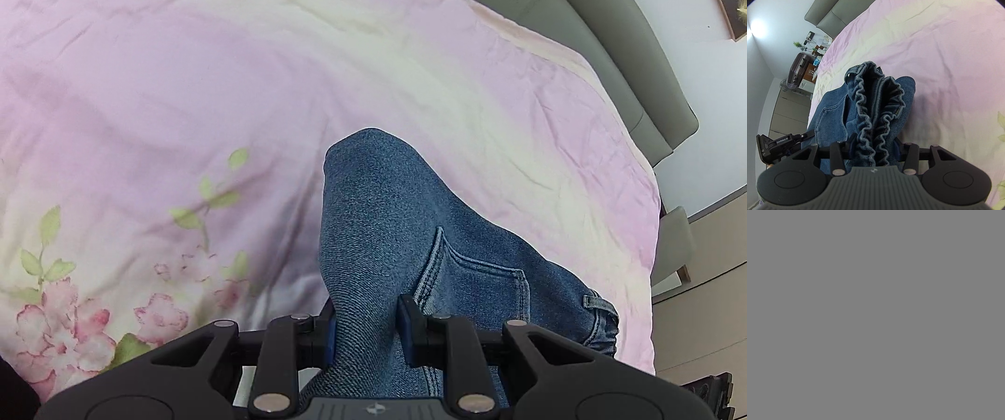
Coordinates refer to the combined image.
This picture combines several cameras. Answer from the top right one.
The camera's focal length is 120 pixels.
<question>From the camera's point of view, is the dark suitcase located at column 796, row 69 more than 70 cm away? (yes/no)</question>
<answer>yes</answer>
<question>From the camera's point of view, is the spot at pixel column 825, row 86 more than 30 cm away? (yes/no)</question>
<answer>yes</answer>
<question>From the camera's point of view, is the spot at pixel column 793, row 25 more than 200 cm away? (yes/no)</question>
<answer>no</answer>
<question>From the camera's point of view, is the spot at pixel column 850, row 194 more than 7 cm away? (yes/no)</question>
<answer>no</answer>
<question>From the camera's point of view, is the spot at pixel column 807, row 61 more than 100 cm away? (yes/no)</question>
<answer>yes</answer>
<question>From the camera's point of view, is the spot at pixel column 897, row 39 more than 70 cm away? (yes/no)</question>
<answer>no</answer>
